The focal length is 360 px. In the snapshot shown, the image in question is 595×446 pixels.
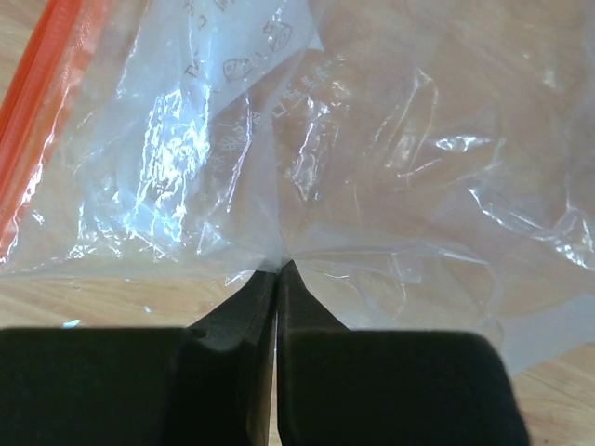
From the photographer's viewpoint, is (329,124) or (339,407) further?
(329,124)

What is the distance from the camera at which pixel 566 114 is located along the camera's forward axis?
0.170 m

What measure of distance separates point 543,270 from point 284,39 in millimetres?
182

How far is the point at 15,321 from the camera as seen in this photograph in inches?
7.70

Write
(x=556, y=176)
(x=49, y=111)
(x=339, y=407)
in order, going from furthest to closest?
1. (x=556, y=176)
2. (x=49, y=111)
3. (x=339, y=407)

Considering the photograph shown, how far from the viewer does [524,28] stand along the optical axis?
0.157 meters

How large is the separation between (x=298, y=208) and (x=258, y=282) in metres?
0.073

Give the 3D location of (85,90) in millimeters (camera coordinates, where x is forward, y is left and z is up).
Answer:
(158, 92, 57)

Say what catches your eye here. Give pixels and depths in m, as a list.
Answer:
- zip-top bag (372, 139): 0.170 m
- zipper (38, 121): 0.160 m

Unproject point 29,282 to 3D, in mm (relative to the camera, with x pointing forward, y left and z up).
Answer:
(188, 140, -33)

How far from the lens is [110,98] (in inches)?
6.27

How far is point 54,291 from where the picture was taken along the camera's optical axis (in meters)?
0.190

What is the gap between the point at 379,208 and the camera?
0.597 ft

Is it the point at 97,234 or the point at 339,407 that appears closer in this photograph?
the point at 339,407

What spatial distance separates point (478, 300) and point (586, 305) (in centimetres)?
6.3

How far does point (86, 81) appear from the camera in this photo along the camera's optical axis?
0.512 ft

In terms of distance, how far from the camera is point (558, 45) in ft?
0.523

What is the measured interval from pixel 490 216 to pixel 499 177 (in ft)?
0.068
